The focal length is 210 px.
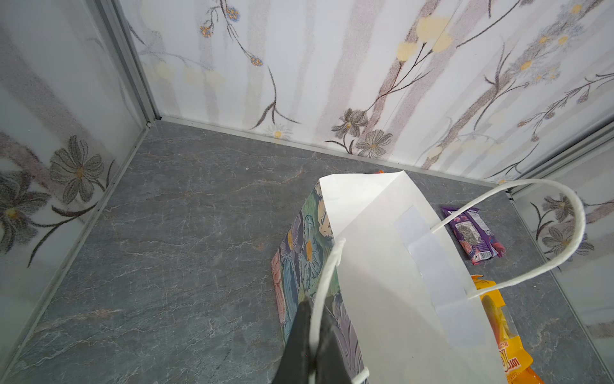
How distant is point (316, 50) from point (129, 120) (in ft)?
1.371

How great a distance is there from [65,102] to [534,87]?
0.944 m

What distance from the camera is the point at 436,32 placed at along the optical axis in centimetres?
41.8

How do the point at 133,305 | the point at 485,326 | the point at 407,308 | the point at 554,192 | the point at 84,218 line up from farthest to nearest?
1. the point at 554,192
2. the point at 84,218
3. the point at 133,305
4. the point at 407,308
5. the point at 485,326

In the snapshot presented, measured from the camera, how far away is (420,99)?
0.529m

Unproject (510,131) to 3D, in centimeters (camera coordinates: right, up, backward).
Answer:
(57.5, 16.0, -61.8)

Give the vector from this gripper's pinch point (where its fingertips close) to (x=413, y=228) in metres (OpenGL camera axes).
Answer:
(0.105, 0.013, -0.126)

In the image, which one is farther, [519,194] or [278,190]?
[519,194]

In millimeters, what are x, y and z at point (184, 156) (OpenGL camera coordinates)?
(-279, 69, -469)

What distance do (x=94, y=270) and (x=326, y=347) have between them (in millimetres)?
434

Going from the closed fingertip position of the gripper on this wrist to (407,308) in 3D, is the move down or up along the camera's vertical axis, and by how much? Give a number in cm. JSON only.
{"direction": "down", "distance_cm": 6.6}

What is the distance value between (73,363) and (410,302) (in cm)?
42.7

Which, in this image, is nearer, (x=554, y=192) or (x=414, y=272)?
(x=414, y=272)

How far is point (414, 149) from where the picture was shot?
66.6 centimetres

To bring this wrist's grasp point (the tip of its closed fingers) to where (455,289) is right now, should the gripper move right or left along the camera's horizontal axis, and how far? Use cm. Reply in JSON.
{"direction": "right", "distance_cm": 13.0}

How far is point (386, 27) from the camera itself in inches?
15.97

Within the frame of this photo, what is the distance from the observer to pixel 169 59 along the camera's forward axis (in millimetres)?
431

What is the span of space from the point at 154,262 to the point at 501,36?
0.761 m

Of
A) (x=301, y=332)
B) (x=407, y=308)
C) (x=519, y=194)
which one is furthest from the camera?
(x=519, y=194)

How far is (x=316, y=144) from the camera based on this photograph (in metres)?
0.625

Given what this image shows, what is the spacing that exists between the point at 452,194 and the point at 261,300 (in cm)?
64.1

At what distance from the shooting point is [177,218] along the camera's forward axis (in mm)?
401

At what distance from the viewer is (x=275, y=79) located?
47.6 centimetres

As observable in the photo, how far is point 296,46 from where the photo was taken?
42.4cm

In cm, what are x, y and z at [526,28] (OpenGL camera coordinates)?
(42.0, 29.7, -41.6)

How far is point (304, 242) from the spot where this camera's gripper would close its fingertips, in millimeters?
138
